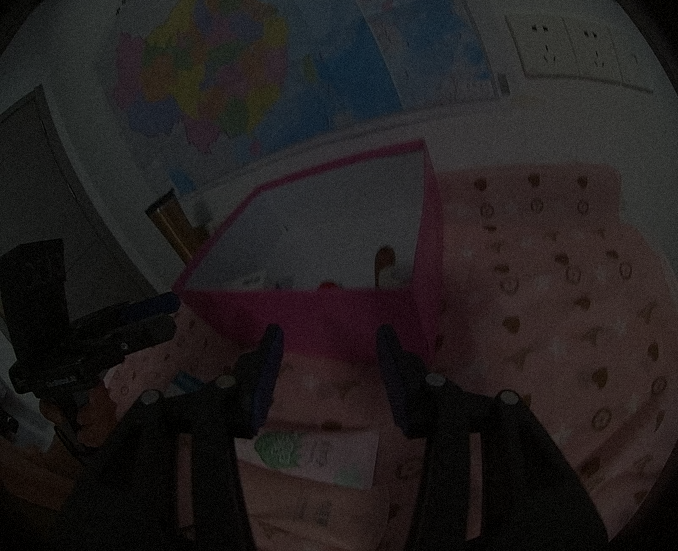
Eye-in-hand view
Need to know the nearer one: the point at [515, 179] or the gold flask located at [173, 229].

point at [515, 179]

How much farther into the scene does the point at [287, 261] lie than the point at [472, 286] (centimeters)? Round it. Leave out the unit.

17

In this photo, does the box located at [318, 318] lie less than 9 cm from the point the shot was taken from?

nope

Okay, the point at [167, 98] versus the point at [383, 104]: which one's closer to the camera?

point at [383, 104]

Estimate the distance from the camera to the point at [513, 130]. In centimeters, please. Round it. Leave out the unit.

23

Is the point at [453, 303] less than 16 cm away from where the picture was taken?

nope

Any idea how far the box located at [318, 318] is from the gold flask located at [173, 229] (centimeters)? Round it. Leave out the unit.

47

